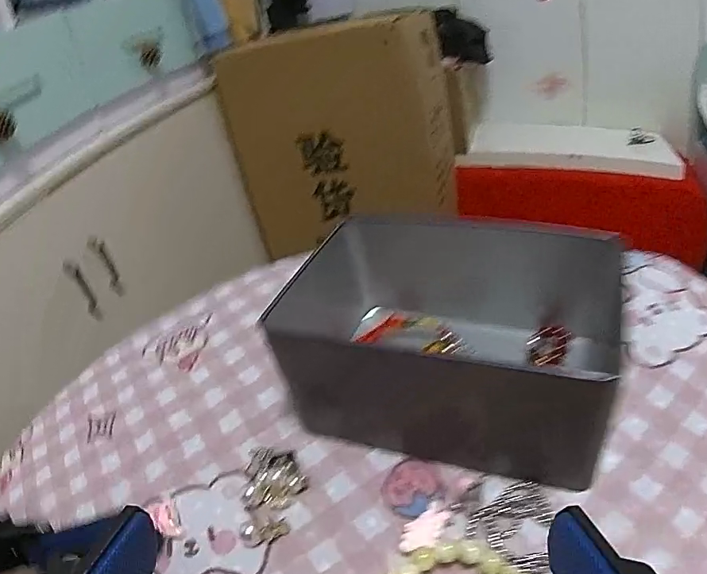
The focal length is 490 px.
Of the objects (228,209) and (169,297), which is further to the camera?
(228,209)

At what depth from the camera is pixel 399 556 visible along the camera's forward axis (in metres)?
0.171

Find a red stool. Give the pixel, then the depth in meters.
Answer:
(583, 199), 1.260 meters

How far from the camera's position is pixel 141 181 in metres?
0.880

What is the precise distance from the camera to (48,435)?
268 millimetres

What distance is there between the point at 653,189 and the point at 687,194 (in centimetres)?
10.7

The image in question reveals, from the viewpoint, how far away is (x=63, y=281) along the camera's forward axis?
0.717 meters

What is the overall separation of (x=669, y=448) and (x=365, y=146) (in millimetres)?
925

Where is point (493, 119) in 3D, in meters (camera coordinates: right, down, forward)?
(0.470, -0.586, 1.568)

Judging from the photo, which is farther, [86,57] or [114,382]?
[86,57]

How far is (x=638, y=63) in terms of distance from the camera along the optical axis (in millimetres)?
1265

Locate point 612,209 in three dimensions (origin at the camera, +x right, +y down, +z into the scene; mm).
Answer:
(723, -246, 1240)

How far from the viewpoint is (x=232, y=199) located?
3.772 ft

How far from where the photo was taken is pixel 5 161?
2.239ft

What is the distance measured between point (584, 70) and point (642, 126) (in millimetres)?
267

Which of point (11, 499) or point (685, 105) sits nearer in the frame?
point (11, 499)

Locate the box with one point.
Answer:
(456,342)

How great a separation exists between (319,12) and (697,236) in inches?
52.32

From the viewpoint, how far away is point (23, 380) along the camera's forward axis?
24.94 inches
